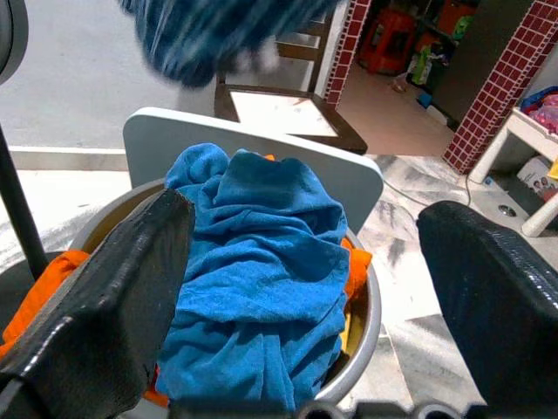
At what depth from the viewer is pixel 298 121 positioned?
1049mm

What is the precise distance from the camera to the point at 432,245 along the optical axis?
0.097 metres

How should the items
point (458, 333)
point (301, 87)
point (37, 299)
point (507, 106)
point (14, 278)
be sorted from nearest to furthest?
point (458, 333) < point (37, 299) < point (14, 278) < point (301, 87) < point (507, 106)

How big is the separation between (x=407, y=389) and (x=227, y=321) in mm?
891

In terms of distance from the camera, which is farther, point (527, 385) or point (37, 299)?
point (37, 299)

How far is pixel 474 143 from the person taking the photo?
5.826 ft

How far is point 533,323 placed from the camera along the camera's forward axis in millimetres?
61

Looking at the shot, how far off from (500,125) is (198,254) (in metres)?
1.882

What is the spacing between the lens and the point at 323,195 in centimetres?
31.0

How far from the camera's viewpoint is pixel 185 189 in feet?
1.075

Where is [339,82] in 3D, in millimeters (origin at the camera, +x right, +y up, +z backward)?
(239, 485, -1358)

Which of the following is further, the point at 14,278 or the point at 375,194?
the point at 14,278

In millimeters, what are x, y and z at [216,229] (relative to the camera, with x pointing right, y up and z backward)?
(-49, -17, -282)

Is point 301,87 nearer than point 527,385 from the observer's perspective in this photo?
No

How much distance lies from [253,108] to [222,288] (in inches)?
34.89

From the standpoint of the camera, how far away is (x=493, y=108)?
1.683 metres

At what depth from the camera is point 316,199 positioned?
30.4cm

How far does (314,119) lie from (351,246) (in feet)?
2.363

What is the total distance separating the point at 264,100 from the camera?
3.682ft

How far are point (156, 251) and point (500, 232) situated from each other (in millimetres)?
74

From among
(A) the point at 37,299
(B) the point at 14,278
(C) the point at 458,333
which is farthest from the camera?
(B) the point at 14,278

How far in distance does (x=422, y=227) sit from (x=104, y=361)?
8.8 cm

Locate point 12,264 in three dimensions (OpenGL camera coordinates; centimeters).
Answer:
(-75.5, -16.2, -99.7)
